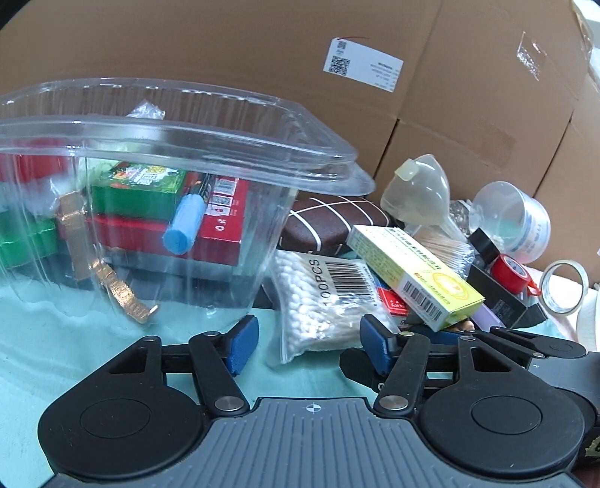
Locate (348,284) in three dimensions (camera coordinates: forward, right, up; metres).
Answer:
(0.185, 0.025, -0.020)

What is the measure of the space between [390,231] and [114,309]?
0.778 ft

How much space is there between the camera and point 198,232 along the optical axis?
158 mm

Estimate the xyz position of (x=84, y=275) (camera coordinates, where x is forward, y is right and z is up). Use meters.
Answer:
(0.136, -0.143, -0.013)

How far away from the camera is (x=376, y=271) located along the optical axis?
22.5 centimetres

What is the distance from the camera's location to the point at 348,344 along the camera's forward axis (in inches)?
6.37

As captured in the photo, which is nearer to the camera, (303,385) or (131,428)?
(131,428)

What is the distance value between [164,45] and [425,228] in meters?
0.342

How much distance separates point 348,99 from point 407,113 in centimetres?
7.0

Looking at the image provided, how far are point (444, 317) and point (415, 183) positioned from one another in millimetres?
152

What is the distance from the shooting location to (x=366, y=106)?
0.265 m

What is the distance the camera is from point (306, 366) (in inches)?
6.16

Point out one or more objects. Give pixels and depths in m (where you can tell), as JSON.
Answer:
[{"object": "blue-capped marker", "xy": [185, 224], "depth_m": 0.135}, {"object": "gold watch band", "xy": [101, 270]}, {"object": "teal cloth", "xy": [56, 338]}, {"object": "clear plastic container", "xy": [158, 195]}]

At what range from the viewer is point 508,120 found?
28.9 cm

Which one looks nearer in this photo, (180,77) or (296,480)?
(296,480)

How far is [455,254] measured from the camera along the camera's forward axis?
0.256m

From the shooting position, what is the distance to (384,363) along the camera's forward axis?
107 millimetres

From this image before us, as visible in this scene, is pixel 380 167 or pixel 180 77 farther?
pixel 380 167
